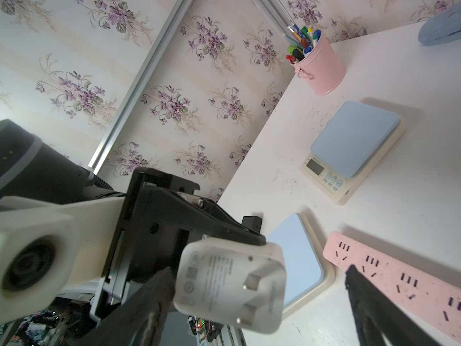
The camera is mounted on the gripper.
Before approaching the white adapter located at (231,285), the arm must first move 1.3 centimetres left and 0.4 centimetres down.
